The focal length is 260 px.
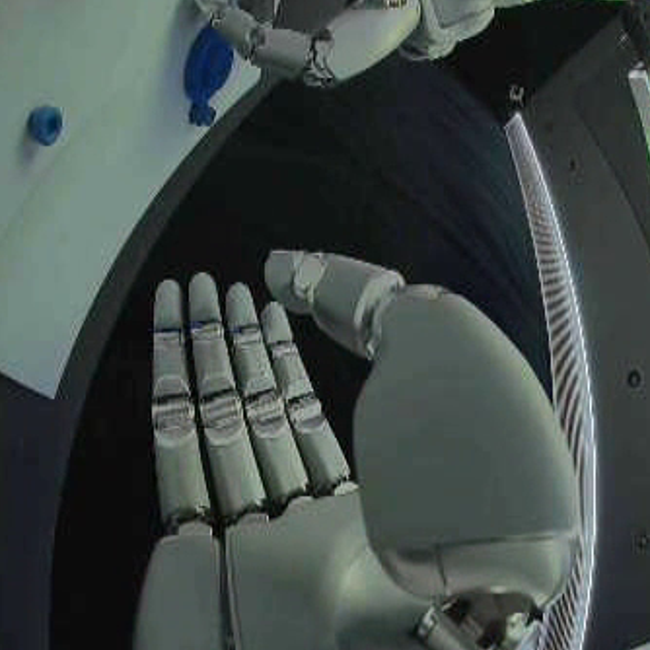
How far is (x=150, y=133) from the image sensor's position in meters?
0.166

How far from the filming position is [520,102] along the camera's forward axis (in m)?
1.868

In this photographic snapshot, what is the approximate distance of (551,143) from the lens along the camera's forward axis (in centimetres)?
151.5

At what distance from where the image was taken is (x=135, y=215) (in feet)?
0.642
